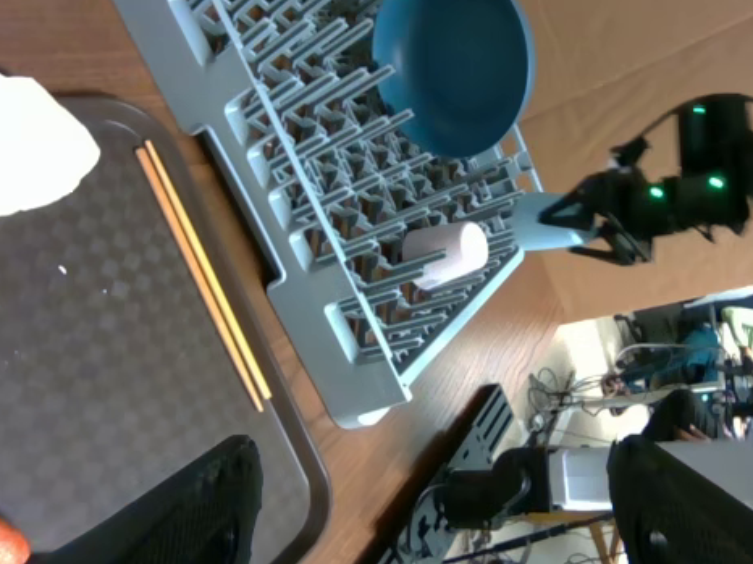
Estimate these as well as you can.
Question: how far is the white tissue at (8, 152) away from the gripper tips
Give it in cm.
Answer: 37.5

